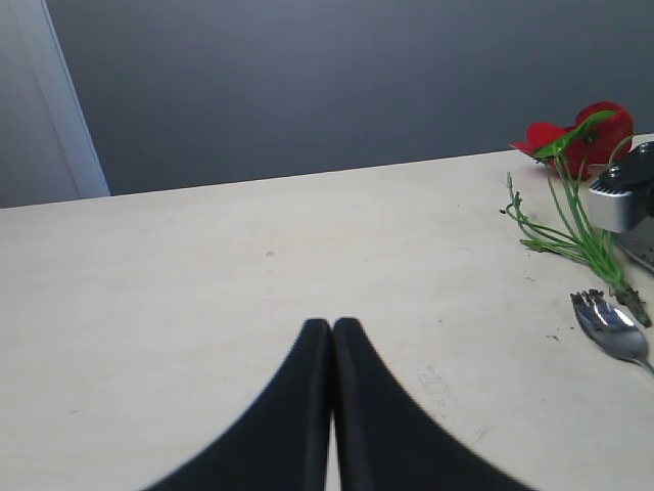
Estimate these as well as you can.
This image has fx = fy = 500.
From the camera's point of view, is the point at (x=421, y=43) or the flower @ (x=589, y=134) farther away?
the point at (x=421, y=43)
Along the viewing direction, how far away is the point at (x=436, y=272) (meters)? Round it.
0.48 meters
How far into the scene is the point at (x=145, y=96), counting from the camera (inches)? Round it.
38 inches
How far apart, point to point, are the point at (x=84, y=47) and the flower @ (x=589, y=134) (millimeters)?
824 millimeters
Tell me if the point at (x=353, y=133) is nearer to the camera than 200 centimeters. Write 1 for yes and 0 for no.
1
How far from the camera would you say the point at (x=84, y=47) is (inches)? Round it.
36 inches
